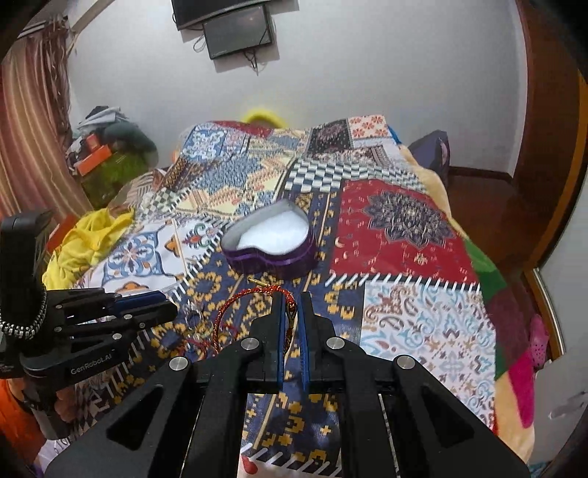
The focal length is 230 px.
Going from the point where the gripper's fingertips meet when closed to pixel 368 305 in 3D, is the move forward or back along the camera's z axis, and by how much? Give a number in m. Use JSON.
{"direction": "forward", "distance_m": 0.040}

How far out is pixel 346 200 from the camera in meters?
0.29

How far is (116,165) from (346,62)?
1.67m

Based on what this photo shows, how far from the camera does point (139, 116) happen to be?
4.226 feet

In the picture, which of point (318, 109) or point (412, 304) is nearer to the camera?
point (412, 304)

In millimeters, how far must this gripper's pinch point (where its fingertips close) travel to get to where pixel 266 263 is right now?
87

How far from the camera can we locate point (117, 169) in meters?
1.25

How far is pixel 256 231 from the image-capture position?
25.8 centimetres

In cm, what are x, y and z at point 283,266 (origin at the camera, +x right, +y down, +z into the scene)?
(-0.4, 2.0, 20.3)

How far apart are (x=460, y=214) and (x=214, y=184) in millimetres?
1382

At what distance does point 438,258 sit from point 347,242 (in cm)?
10.0

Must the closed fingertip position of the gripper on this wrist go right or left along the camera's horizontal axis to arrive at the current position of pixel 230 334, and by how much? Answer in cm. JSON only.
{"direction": "left", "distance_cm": 5.0}

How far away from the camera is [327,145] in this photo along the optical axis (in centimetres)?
64.5

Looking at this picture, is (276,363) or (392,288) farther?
(392,288)

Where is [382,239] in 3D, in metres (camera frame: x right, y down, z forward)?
(0.100, -0.004, 0.224)

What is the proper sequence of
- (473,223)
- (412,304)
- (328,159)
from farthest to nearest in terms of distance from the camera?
(473,223), (328,159), (412,304)

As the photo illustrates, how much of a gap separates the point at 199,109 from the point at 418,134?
149.1cm

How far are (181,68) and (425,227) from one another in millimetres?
1653

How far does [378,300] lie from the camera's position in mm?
169

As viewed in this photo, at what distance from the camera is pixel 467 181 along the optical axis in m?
1.30

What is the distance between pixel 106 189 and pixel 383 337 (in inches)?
72.76

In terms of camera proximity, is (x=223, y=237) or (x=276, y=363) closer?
(x=276, y=363)

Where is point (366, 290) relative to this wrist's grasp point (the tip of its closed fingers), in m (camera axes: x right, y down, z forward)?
(0.066, 0.003, 0.052)

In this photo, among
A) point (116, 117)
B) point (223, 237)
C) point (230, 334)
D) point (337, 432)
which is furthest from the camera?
point (116, 117)

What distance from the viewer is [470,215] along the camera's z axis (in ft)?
3.49

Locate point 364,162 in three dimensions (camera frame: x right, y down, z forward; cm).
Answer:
(19.2, -20.1, 51.9)

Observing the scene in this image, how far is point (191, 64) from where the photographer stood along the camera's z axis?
1040mm
